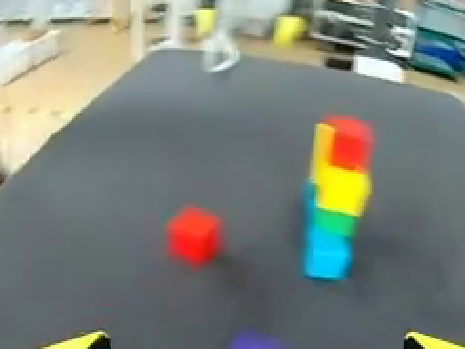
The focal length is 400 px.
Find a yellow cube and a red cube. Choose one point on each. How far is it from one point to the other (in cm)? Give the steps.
Yellow cube: pixel (342, 187), depth ≈ 30.8 cm
Red cube: pixel (193, 231), depth ≈ 31.7 cm
Offset across the image ≈ 12.1 cm
Depth offset = 31.7 − 30.8 = 0.9 cm
Straight-line distance = √(offset across the image² + depth offset²) = √(12.1² + 0.9²) = 12.1 cm
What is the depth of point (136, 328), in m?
0.267
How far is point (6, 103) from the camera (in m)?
2.434
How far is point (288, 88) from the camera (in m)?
0.689
